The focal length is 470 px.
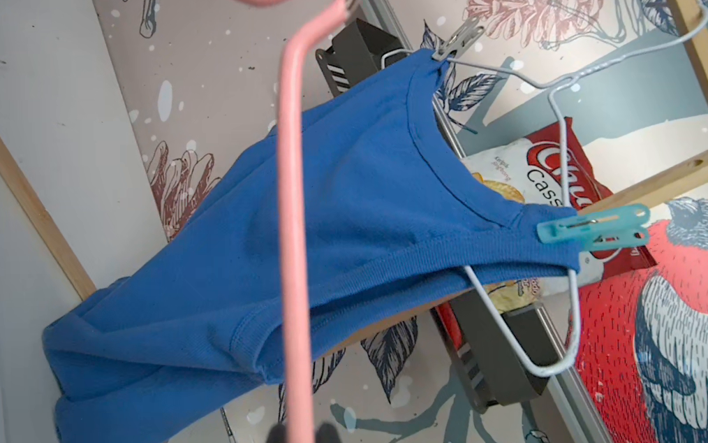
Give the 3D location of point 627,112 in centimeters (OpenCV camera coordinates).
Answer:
(33.0, -12.8, 61.1)

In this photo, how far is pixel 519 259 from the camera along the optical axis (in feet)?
0.953

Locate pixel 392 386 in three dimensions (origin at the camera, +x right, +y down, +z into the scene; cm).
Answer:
(4.8, 20.6, 66.9)

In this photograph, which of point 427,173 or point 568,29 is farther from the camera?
point 568,29

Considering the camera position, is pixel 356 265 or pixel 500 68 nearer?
pixel 356 265

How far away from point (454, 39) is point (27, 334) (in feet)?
1.560

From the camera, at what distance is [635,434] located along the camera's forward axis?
588 millimetres

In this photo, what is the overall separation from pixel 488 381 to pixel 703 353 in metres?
0.282

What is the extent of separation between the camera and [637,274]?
0.599 meters

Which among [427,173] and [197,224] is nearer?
[427,173]

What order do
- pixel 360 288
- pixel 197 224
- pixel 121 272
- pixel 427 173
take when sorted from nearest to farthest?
pixel 360 288 < pixel 427 173 < pixel 197 224 < pixel 121 272

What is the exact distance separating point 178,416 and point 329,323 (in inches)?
5.42

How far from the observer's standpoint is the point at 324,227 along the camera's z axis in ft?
1.190

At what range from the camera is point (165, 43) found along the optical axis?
74.8cm

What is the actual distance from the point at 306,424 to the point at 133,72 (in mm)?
816

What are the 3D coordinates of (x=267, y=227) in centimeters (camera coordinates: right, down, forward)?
(-7.7, 0.4, 40.4)

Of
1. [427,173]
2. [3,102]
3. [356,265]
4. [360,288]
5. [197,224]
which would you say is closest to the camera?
[360,288]

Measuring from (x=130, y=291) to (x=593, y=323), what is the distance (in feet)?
1.711

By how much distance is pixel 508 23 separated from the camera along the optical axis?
0.646 m

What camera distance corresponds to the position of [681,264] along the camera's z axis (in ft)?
1.929

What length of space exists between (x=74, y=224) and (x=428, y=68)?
42.0 centimetres

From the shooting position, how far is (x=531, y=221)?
30.5 centimetres

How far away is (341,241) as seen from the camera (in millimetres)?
356
